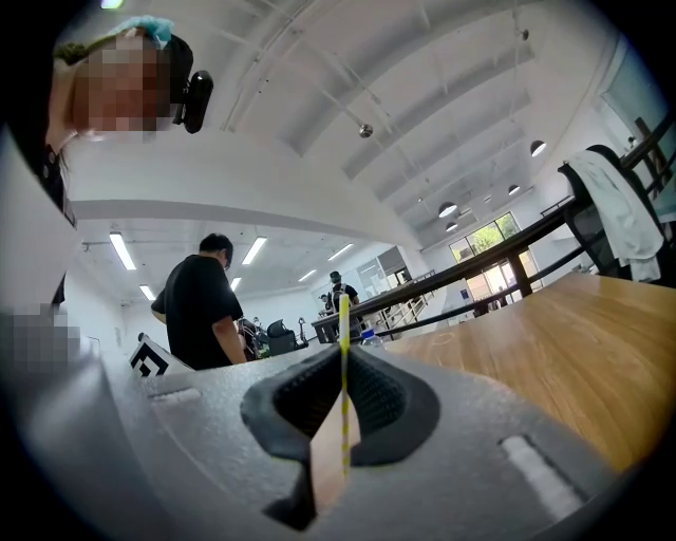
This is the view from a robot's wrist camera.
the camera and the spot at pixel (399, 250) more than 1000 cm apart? nope
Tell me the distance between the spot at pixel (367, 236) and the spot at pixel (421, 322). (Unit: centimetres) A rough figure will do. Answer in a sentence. The straight-line distance between the spot at pixel (367, 236) and the spot at pixel (421, 322) is 262 cm.
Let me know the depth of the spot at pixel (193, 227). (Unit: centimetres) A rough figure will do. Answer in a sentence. The estimated depth of the spot at pixel (193, 227) from the camera is 270 cm.
